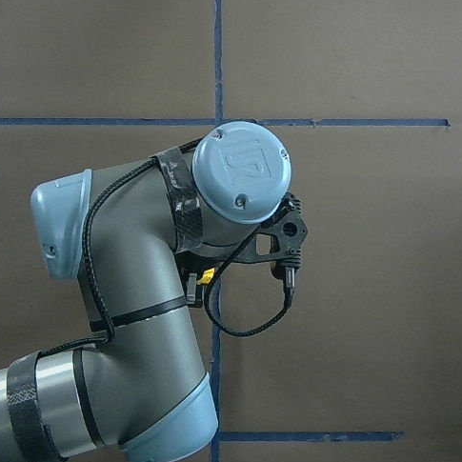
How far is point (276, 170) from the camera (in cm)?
50.0
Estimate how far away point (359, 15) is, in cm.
96.6
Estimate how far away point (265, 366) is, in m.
0.786
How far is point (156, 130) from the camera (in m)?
0.893
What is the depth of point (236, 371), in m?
0.785
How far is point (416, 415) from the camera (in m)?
0.766
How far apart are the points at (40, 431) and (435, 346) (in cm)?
50.1
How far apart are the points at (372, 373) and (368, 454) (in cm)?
9.0
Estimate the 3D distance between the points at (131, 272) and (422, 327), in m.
0.451
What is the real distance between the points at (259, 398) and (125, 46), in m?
0.512
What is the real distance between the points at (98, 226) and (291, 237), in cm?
23.9
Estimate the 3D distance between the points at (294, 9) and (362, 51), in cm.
12.0
